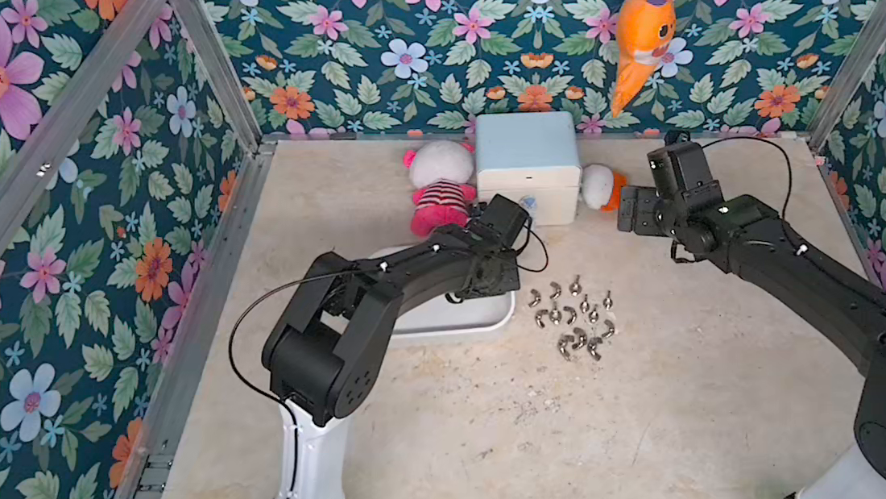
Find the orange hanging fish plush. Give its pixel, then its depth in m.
(647, 11), 0.935 m
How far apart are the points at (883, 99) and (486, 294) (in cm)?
79.7
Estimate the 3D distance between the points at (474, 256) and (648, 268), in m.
0.436
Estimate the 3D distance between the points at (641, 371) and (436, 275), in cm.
44.4
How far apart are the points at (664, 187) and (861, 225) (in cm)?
64.4
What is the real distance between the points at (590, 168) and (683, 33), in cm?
29.9
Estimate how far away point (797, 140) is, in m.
1.230
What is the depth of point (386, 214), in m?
1.105
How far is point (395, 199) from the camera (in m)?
1.128
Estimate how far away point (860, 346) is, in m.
0.492
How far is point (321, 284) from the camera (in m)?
0.547
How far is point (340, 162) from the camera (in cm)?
119.1
